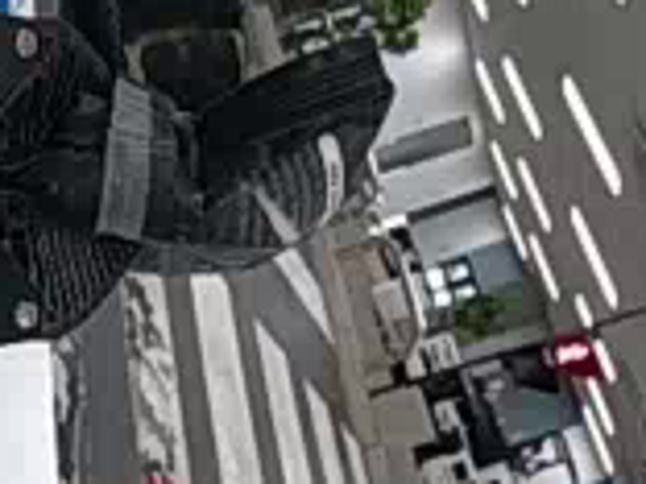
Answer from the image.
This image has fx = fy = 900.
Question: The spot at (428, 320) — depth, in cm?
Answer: 847.3cm

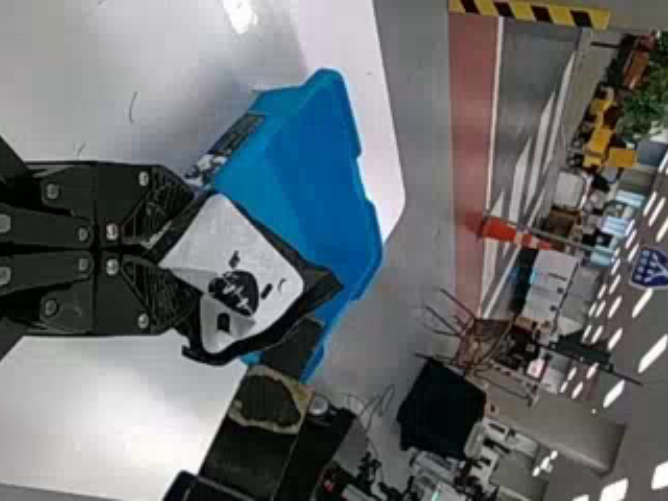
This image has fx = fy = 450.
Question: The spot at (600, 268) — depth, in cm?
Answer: 761.1cm

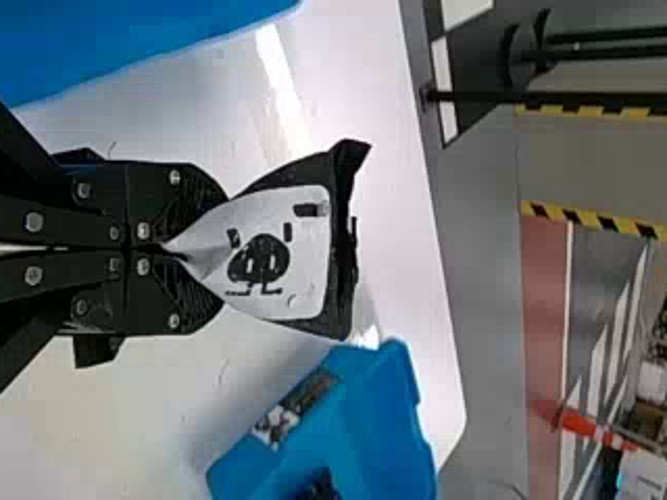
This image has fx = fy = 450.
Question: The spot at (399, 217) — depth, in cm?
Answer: 52.3cm

